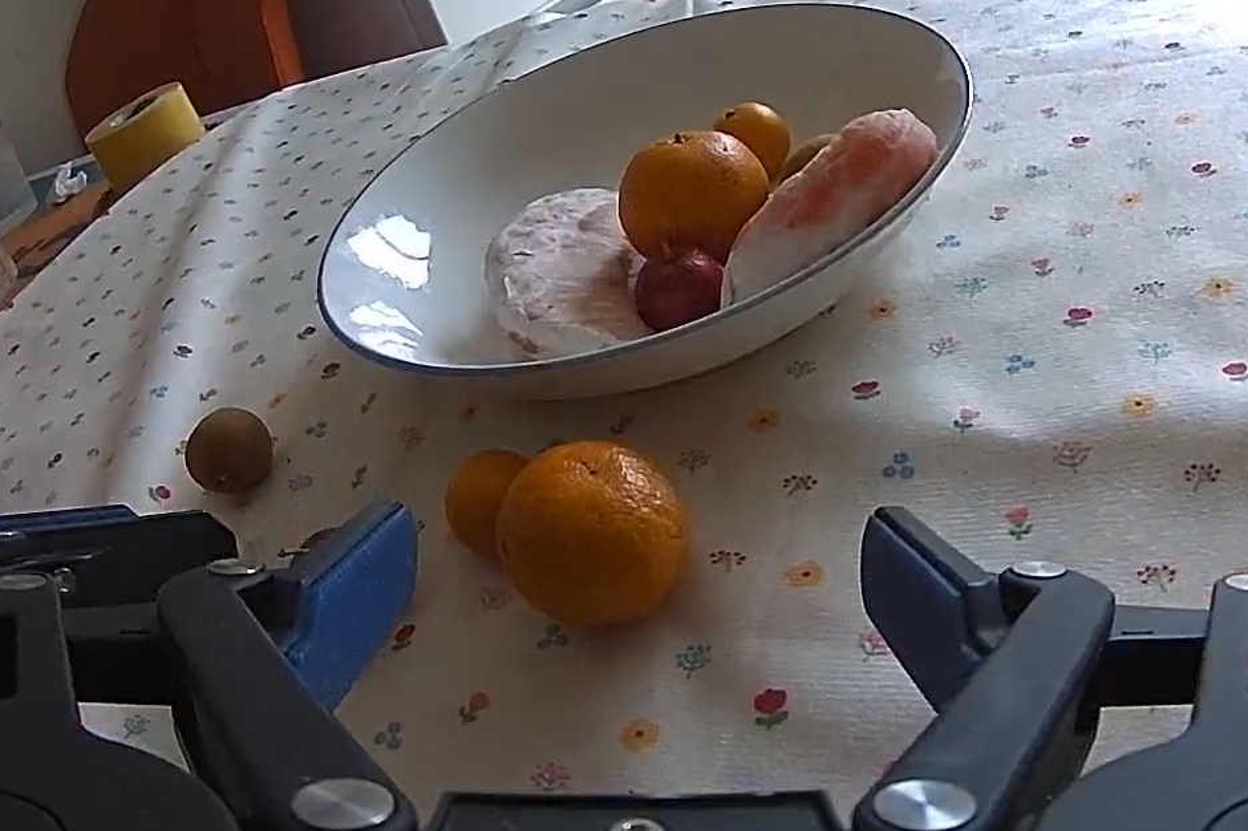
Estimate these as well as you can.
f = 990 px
The orange at (588, 528) is approximately 38mm in width.
Seen from the camera, the yellow tape roll at (153, 126) lies at a depth of 599mm.
Looking through the camera, the orange at (588, 528) is about 185mm away.
Looking through the camera, the white bowl at (404, 288) is about 312mm away.
